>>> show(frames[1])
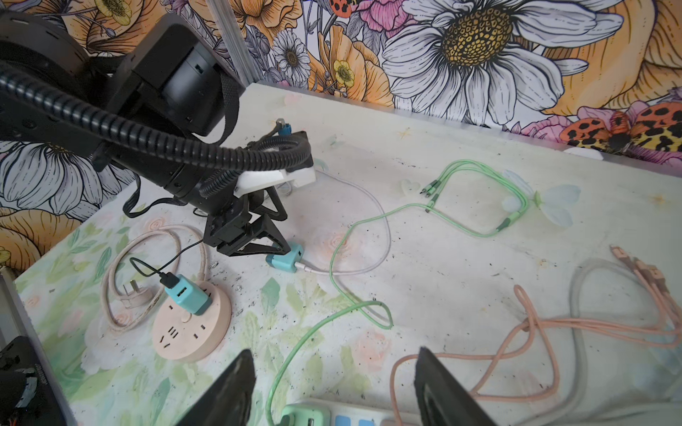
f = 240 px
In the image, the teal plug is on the left.
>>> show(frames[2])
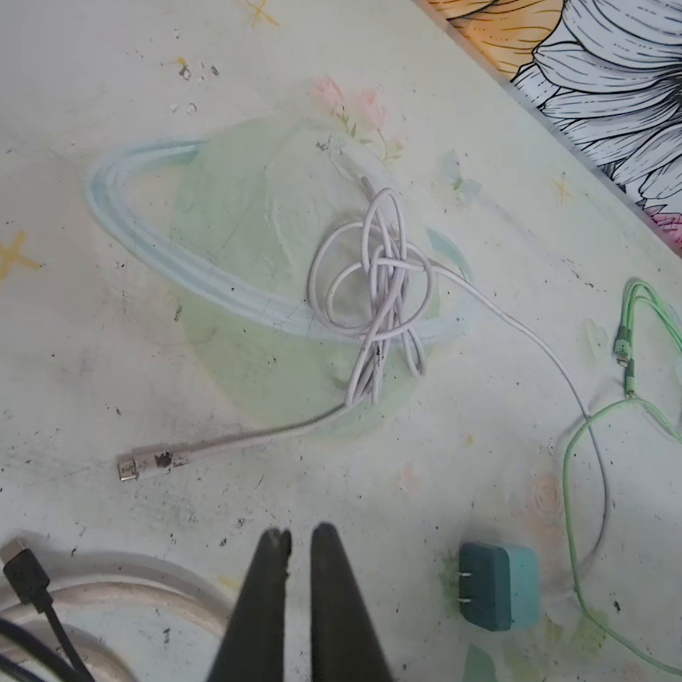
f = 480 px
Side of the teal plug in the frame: right.
